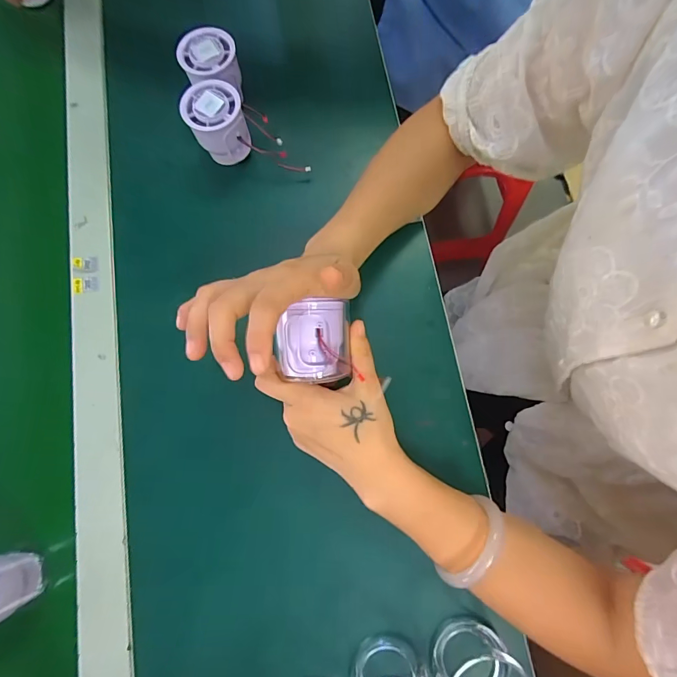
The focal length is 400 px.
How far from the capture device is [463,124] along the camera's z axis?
32.4 cm

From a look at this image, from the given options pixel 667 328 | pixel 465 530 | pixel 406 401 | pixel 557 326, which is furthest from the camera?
pixel 406 401

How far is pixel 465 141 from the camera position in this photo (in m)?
0.332

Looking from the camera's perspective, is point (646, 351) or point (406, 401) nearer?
point (646, 351)

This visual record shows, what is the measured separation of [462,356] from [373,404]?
0.802 feet

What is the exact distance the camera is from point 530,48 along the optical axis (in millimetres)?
262

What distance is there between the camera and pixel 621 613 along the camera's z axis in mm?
252

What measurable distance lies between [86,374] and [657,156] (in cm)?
43.3

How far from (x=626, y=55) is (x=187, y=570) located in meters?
0.447

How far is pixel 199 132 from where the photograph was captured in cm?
36.0

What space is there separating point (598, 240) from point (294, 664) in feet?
1.206

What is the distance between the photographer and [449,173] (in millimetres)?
357

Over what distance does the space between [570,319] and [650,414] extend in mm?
77

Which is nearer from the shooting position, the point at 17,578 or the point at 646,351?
the point at 646,351

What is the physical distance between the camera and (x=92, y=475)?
0.335 m

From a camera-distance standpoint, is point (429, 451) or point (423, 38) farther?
point (423, 38)

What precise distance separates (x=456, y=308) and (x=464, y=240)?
517 millimetres

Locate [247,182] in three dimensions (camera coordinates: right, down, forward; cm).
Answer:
(-9.1, -15.7, 40.7)

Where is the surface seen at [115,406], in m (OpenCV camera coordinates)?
(-0.195, 0.059, 0.351)

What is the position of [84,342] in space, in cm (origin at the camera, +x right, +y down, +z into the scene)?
(-22.9, 0.3, 36.4)

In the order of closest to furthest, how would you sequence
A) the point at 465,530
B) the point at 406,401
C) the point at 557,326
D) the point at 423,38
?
the point at 465,530
the point at 557,326
the point at 406,401
the point at 423,38

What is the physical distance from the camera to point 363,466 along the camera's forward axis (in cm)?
28.3

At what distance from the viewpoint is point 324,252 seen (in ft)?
0.932
